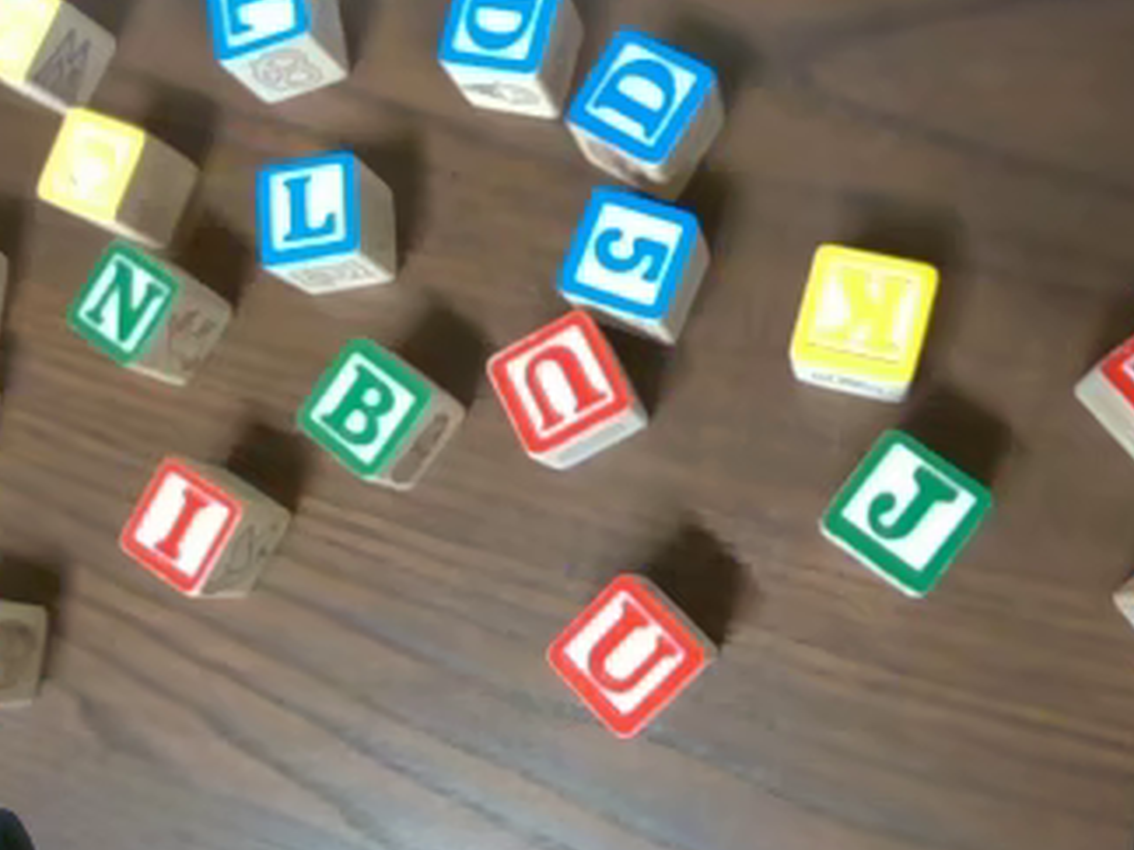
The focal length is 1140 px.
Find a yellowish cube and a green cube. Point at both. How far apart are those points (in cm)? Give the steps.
Yellowish cube: at (869, 292), depth ≈ 27.9 cm
Green cube: at (908, 505), depth ≈ 27.1 cm
Gap in the image plane ≈ 5.3 cm
Depth gap = 27.9 - 27.1 = 0.8 cm
Total distance = √(gap in the image plane² + depth gap²) = √(5.3² + 0.8²) = 5.4 cm
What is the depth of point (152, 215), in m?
0.352
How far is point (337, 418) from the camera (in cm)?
31.0
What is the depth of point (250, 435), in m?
0.350
